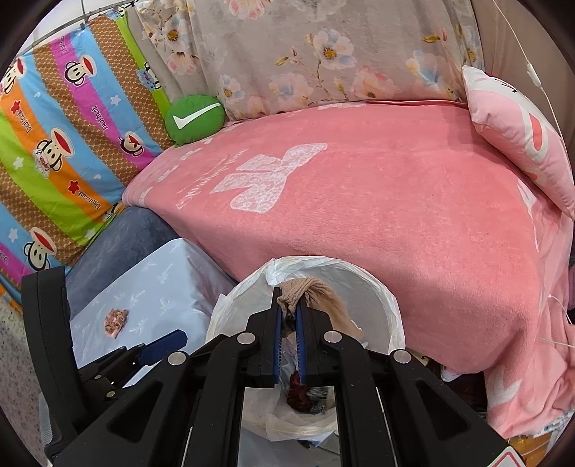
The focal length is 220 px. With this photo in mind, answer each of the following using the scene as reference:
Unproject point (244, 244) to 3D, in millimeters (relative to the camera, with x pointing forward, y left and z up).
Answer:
(415, 84, -6)

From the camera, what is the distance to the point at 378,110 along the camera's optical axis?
0.59 m

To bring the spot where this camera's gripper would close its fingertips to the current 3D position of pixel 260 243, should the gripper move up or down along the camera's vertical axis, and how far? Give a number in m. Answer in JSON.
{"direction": "up", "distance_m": 0.034}

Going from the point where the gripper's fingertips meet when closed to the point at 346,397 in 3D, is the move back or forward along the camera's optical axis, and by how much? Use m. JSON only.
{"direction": "back", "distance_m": 0.077}

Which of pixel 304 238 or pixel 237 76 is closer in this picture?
pixel 304 238

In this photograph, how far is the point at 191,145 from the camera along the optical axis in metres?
0.98

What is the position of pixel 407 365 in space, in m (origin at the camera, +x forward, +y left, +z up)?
(0.062, -0.042, -0.044)

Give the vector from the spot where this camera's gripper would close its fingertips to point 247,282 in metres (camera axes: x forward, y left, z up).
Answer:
(0.196, 0.063, -0.025)

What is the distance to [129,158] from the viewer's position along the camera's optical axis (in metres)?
0.88

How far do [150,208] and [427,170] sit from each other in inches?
34.41

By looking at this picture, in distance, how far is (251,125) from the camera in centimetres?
88.2

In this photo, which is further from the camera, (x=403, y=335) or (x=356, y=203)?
(x=356, y=203)

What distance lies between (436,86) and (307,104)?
1.785 ft

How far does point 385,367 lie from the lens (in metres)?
0.07

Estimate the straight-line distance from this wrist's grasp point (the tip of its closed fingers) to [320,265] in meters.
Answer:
0.18

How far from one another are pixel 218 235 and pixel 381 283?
0.34 m

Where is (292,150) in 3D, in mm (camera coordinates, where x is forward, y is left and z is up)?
(545, -9, 237)

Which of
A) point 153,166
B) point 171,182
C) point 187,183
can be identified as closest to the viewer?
point 187,183

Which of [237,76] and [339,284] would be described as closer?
[339,284]

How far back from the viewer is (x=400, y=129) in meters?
0.46

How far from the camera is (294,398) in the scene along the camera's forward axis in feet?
1.07

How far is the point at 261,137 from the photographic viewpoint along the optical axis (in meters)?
0.70

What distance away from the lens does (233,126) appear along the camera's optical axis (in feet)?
3.31

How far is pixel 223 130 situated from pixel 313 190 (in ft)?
2.83

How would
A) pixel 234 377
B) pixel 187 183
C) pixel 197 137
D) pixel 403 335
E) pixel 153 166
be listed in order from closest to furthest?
pixel 234 377 < pixel 403 335 < pixel 187 183 < pixel 153 166 < pixel 197 137

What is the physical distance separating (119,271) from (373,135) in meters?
0.93

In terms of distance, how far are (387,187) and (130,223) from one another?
2.981ft
